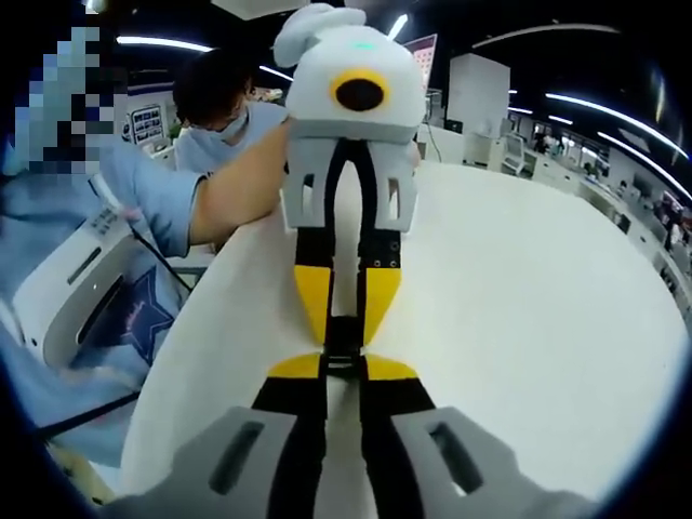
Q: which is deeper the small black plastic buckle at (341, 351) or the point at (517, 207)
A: Looks like the point at (517, 207).
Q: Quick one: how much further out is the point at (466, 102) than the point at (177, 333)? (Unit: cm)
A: By about 296.5 centimetres.
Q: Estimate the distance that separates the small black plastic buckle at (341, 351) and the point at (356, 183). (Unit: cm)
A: Looks like 30.9 centimetres.
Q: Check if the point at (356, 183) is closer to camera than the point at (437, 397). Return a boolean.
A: False
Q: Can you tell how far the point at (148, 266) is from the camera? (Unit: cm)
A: Maybe 16.5 centimetres.
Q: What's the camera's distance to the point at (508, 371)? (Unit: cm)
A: It's about 10.6 centimetres away.
